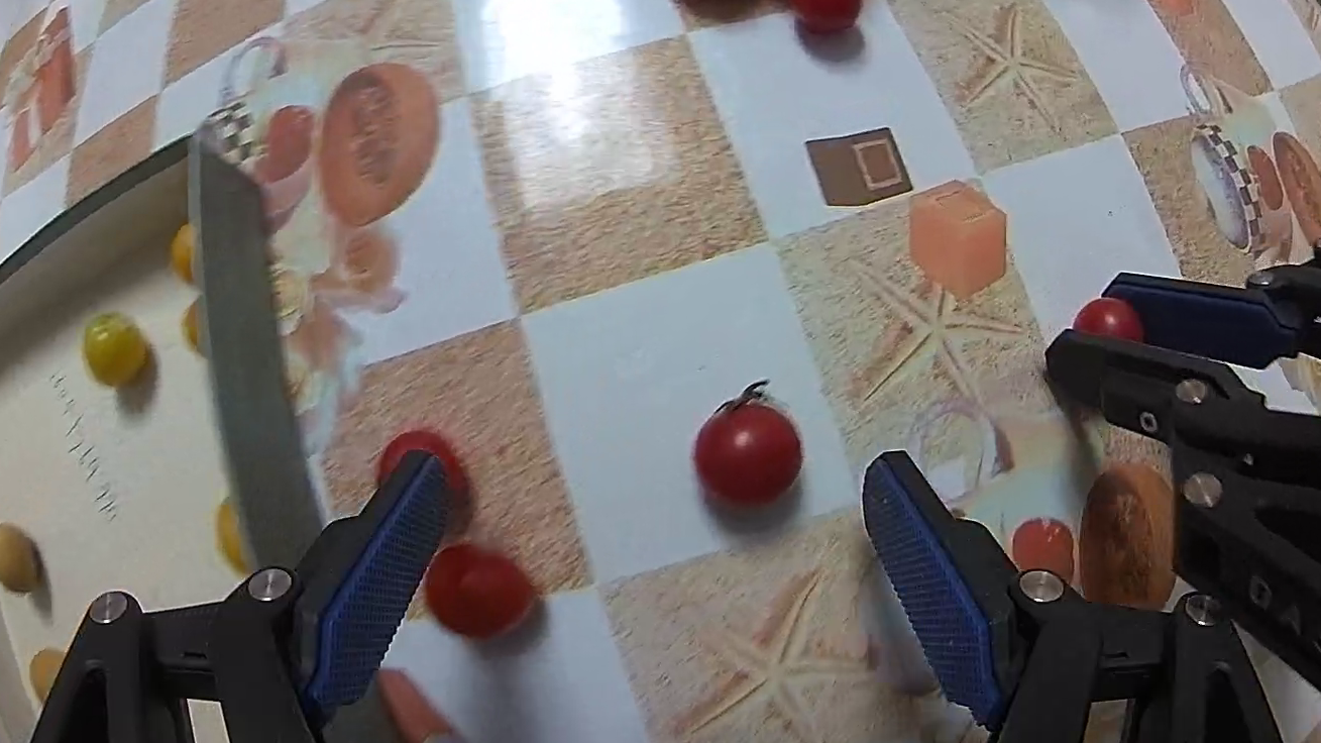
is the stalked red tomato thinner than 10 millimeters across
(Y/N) N
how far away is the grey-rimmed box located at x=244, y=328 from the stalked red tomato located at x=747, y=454 122 millimeters
